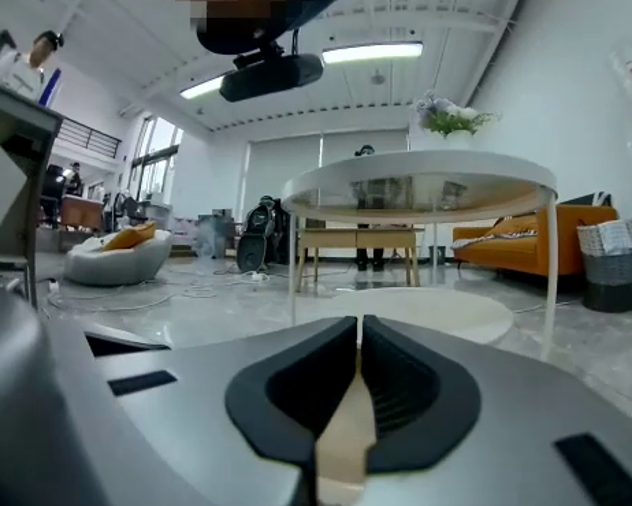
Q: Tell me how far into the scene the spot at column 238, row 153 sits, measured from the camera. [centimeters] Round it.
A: 411 centimeters
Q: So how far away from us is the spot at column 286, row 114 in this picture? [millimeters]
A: 3585 millimeters
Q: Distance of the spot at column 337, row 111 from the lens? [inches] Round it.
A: 133 inches
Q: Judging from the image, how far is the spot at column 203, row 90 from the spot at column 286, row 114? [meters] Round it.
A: 1.65 meters
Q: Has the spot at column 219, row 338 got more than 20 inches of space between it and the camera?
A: yes
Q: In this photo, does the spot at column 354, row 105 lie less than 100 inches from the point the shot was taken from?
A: no
